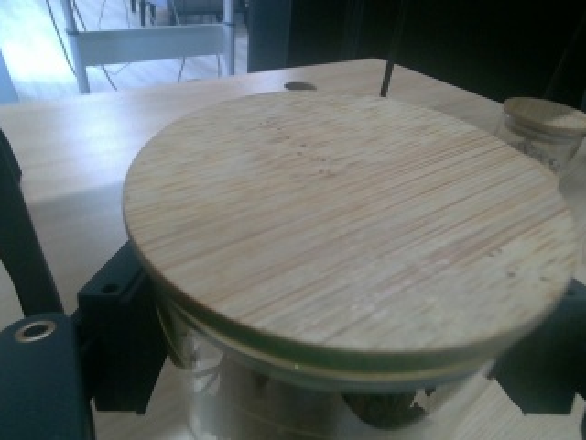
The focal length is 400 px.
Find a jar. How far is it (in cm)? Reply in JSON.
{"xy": [544, 127], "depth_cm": 31.1}
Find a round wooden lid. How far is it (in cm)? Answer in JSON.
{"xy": [354, 235], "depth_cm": 6.4}
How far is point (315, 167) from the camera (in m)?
0.079
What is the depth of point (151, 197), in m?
0.070
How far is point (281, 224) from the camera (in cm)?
6.5
